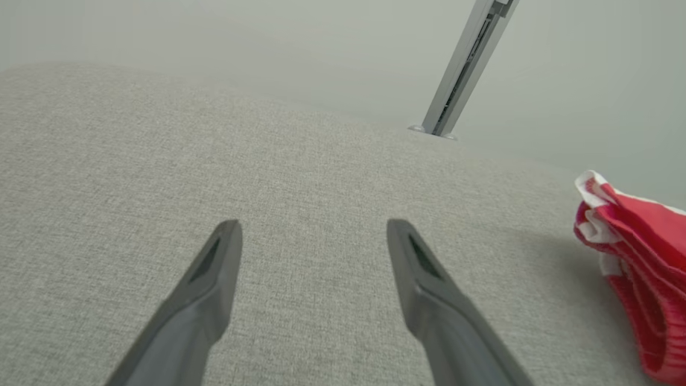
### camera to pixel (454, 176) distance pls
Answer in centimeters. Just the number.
34.3

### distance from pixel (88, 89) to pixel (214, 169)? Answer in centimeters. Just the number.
17.5

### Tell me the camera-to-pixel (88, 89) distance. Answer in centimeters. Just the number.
32.0

